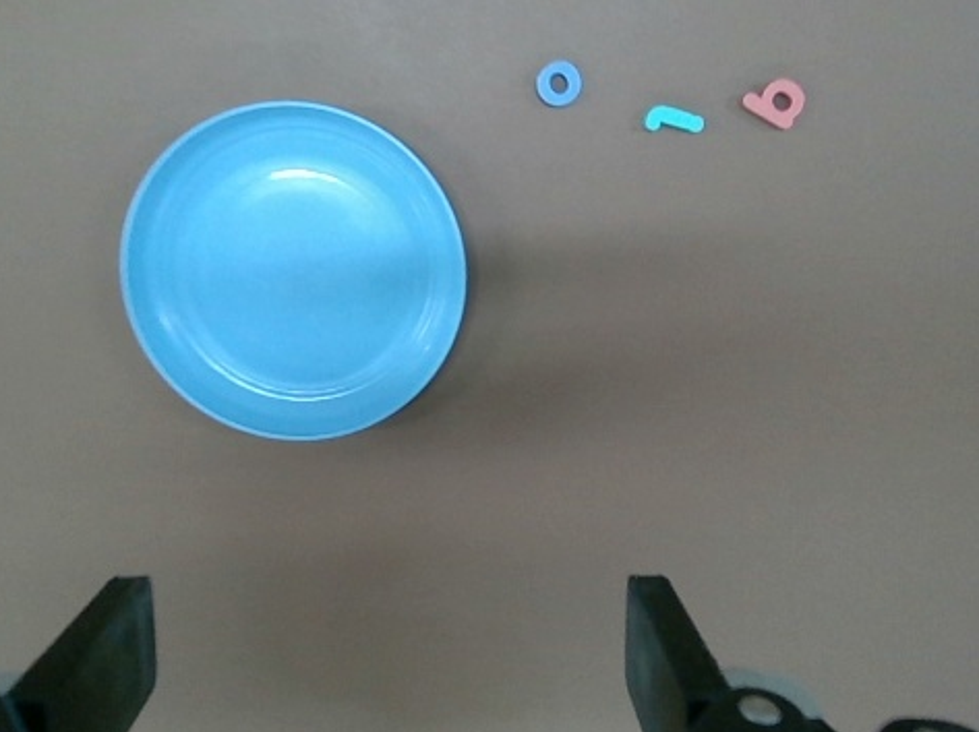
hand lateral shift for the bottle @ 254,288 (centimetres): Not in the image
